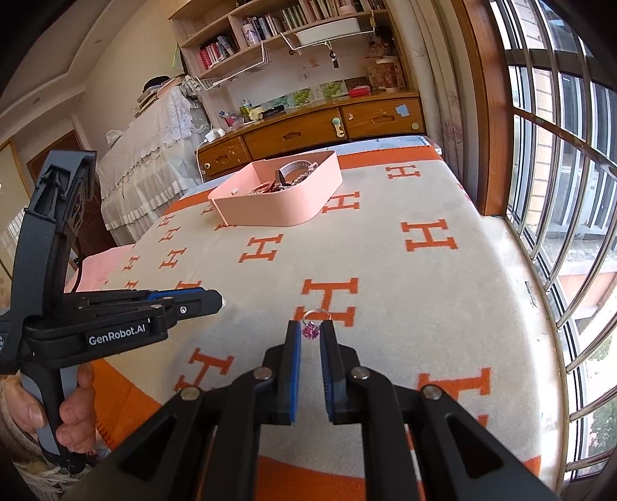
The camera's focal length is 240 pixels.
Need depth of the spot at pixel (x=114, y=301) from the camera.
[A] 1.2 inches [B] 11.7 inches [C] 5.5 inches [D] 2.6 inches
[C]
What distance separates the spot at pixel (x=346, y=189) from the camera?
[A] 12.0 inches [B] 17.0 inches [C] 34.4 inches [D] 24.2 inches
[A]
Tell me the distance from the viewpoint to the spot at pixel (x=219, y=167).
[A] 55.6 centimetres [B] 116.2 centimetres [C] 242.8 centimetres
[B]
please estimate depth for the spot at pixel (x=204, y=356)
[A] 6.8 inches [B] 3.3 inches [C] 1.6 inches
[A]
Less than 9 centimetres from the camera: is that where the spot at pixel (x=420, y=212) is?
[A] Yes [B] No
[B]
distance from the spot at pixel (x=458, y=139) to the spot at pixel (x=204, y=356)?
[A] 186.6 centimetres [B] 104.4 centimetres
[B]
